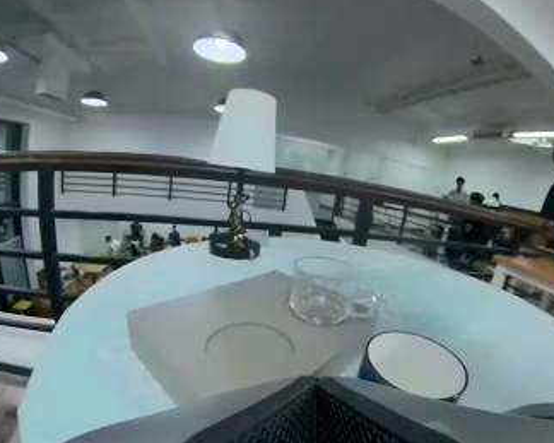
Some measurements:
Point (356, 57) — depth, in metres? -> ~3.826 m
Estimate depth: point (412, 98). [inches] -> ~182.5 in
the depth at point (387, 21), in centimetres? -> ~279.8 cm
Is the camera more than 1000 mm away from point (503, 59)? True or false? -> true
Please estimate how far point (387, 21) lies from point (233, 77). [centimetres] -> ~292.6 cm
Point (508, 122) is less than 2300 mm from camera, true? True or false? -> false
